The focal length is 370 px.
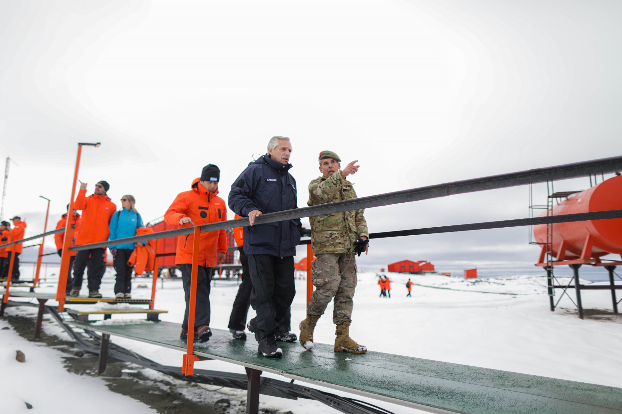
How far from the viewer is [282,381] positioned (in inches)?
100

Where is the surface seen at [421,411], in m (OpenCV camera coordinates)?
(0.92, 1.71, 3.10)

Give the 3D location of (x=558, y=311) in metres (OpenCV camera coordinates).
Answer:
(5.68, 2.39, 8.56)

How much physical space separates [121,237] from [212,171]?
2963 mm

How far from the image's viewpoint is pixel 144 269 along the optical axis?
17.1 ft

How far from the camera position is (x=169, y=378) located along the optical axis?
4117 mm

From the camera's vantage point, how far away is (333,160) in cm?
297

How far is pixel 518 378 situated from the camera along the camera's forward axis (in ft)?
6.51

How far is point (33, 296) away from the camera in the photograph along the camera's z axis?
17.8ft

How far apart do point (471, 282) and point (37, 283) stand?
18869 mm

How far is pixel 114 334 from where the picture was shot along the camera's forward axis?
3643mm

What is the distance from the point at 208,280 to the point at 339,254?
130cm

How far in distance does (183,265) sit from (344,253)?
54.1 inches

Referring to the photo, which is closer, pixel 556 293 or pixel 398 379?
pixel 398 379

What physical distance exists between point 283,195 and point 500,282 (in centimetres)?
1943

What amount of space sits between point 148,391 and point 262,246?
7.42 ft

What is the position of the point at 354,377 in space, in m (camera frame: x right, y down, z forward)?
(0.22, 0.86, 1.88)

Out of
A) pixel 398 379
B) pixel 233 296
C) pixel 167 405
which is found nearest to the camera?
pixel 398 379

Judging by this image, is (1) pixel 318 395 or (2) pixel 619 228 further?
(2) pixel 619 228

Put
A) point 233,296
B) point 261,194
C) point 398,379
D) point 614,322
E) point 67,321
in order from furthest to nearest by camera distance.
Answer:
1. point 233,296
2. point 614,322
3. point 67,321
4. point 261,194
5. point 398,379

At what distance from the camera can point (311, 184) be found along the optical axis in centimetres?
280

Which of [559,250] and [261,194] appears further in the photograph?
[559,250]

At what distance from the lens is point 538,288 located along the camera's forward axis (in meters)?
14.7
